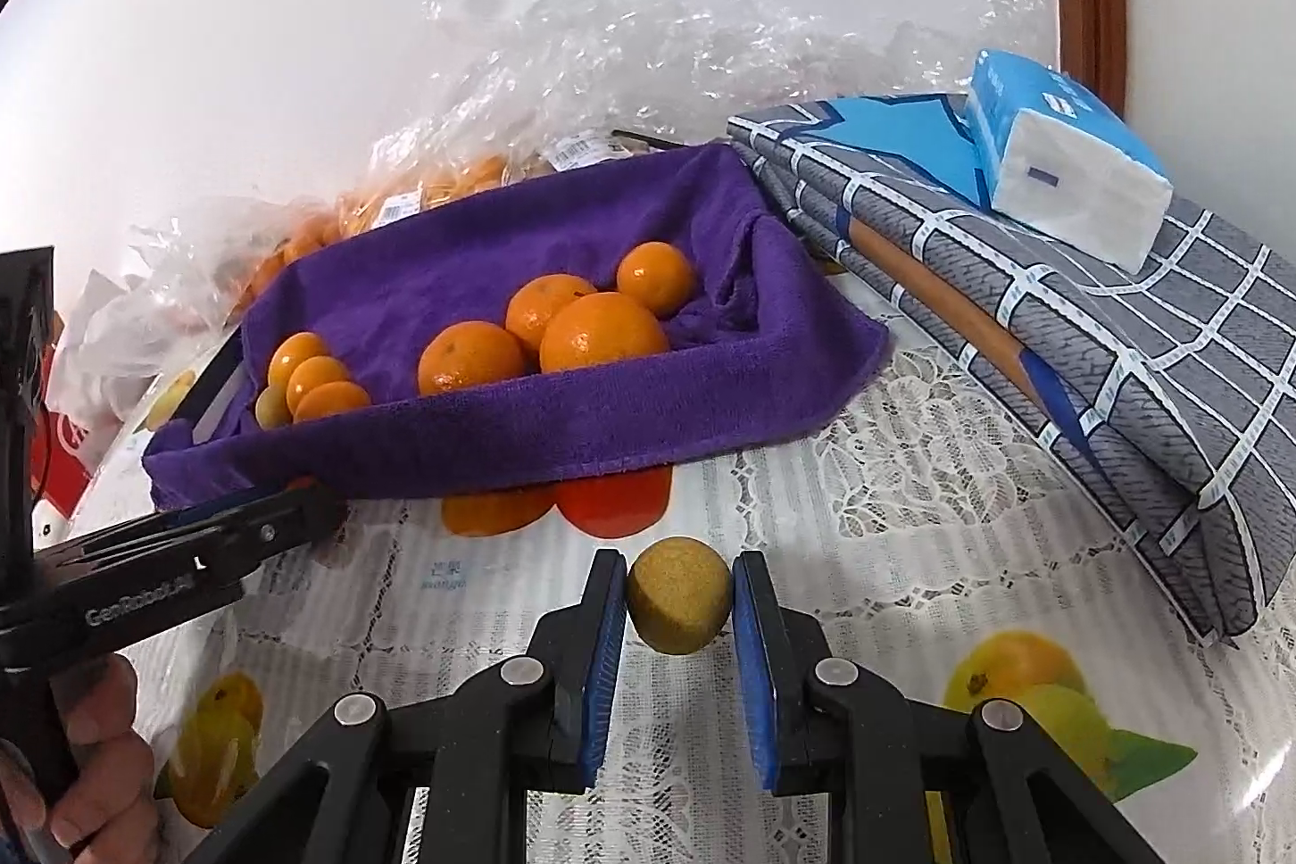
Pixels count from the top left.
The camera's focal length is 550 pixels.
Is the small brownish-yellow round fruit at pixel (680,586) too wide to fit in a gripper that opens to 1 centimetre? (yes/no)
Yes.
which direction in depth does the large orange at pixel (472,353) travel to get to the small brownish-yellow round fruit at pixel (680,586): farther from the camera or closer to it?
Closer.
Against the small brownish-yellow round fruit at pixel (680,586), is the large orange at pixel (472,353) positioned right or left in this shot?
Left.
